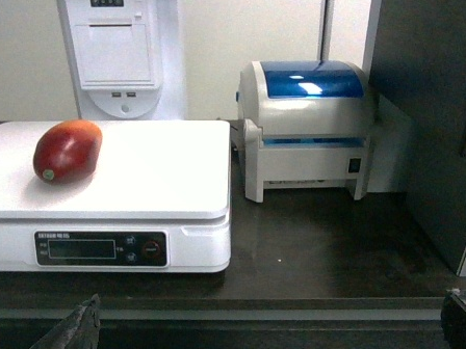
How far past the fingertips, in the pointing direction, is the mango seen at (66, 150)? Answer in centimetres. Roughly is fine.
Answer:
32 centimetres.
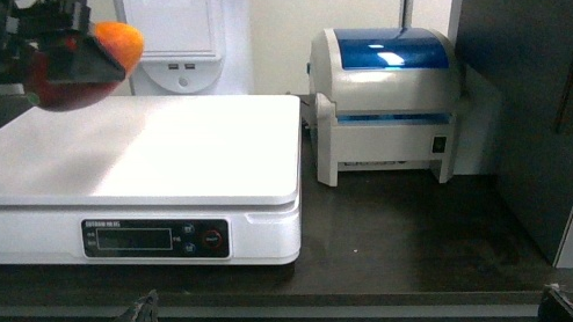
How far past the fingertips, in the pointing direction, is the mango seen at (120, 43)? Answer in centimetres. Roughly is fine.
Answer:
28 centimetres.
